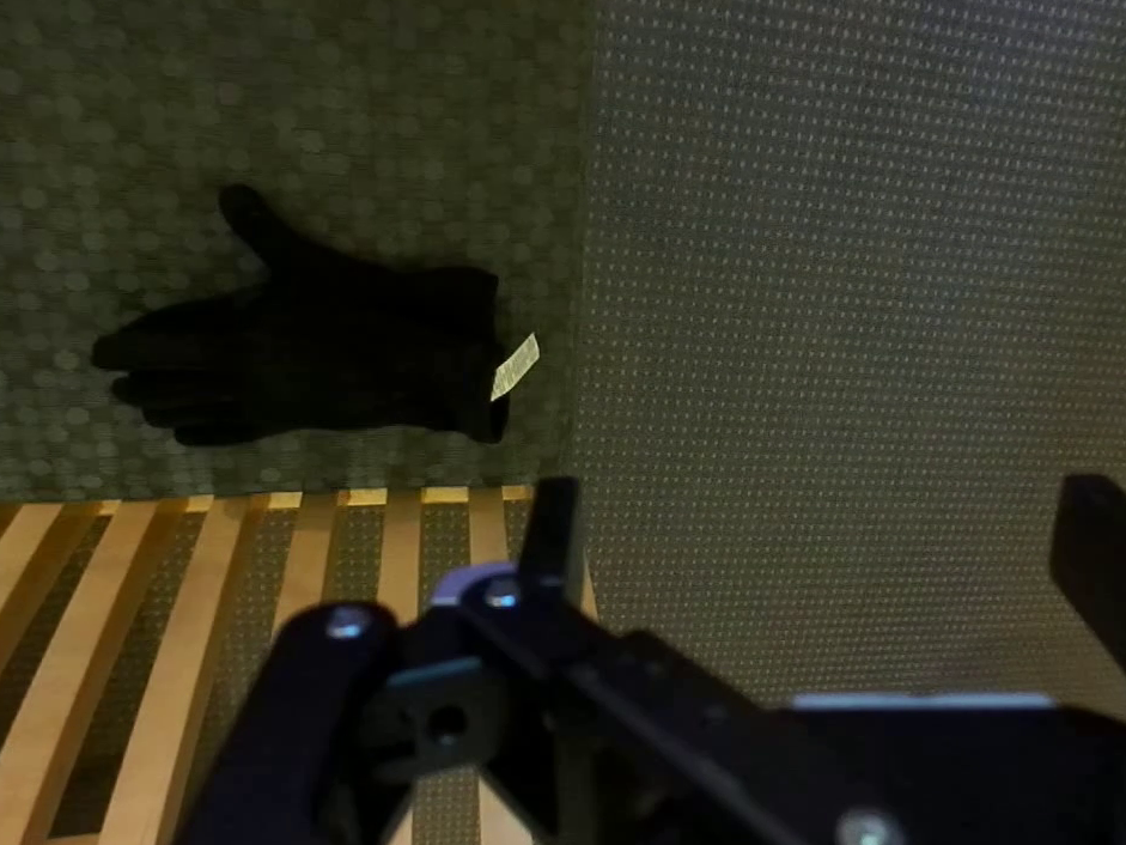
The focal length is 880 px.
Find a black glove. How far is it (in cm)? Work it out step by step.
Pixel: (330, 347)
Edges: (139, 317), (496, 311)
Apparent span = √((496 − 139)² + (317 − 311)²) = 357 px
Actual span ≈ 22.6 cm
Distance from the camera = focal length × actual span ÷ apparent span = 880 × 22.6 ÷ 357 = 55.7 cm
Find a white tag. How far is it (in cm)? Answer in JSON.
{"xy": [513, 366], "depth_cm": 62.7}
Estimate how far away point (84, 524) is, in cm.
64.4
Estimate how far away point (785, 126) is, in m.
1.314
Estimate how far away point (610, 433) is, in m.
1.491
